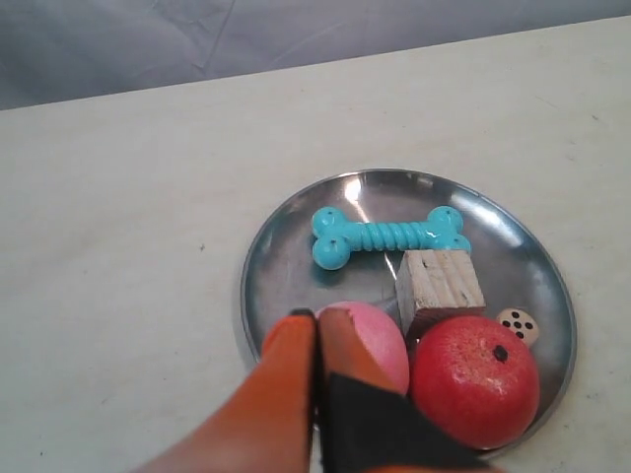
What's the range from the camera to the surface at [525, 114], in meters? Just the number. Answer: 0.576
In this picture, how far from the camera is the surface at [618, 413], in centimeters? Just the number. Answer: 35.1
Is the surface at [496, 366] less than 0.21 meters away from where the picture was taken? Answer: no
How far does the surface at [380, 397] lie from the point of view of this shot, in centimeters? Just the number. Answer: 7.8
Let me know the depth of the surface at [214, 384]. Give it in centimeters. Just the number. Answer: 35.5
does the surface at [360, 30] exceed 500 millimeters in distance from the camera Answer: yes
